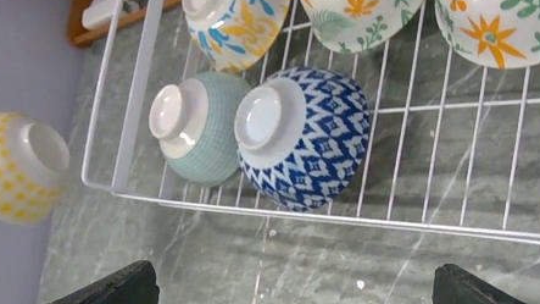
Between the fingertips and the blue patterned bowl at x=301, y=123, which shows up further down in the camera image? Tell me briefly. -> The fingertips are further down in the camera image.
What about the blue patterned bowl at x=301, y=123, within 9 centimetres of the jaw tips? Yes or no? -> no
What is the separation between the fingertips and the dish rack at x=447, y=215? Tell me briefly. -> roughly 22.6 centimetres
